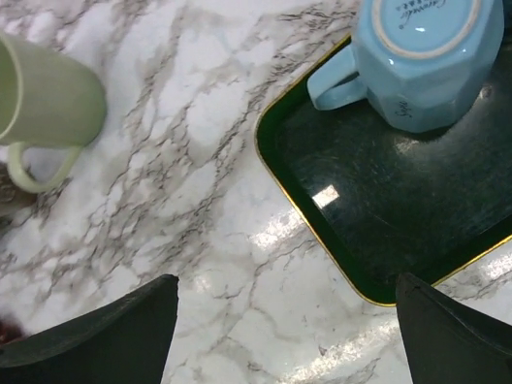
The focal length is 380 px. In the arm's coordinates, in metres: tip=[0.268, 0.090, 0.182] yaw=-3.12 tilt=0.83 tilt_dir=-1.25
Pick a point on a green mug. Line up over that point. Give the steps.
Green mug: at (48, 102)
Going straight down, the gripper lands at: (357, 241)
Gap right in the image ≈ -0.234 m
Gap up in the image ≈ 0.114 m
Image right, in the arm's axes = (cos(yaw), sin(yaw)) = (cos(-3.12), sin(-3.12)) = (-1.000, -0.022)
Image up, in the arm's axes = (-sin(yaw), cos(yaw)) = (0.022, -1.000)
Move = gap right · image right + gap up · image up = -0.234 · (-1.000, -0.022) + 0.114 · (0.022, -1.000) = (0.237, -0.109) m
Goal = tip + move = (0.268, 0.090) + (0.237, -0.109) = (0.505, -0.019) m
Distance to move = √(0.237² + (-0.109)²) = 0.261 m
Lined up before moving (within 0.02 m)? 0.261 ≥ 0.02, so no
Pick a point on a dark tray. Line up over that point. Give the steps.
Dark tray: at (420, 206)
Going straight down, the gripper lands at: (357, 241)
Gap right in the image ≈ 0.048 m
Gap up in the image ≈ 0.028 m
Image right, in the arm's axes = (cos(yaw), sin(yaw)) = (cos(-3.12), sin(-3.12)) = (-1.000, -0.022)
Image up, in the arm's axes = (-sin(yaw), cos(yaw)) = (0.022, -1.000)
Move = gap right · image right + gap up · image up = 0.048 · (-1.000, -0.022) + 0.028 · (0.022, -1.000) = (-0.047, -0.029) m
Goal = tip + move = (0.268, 0.090) + (-0.047, -0.029) = (0.221, 0.061) m
Distance to move = √((-0.047)² + (-0.029)²) = 0.055 m
Lined up before moving (within 0.02 m)? 0.055 ≥ 0.02, so no
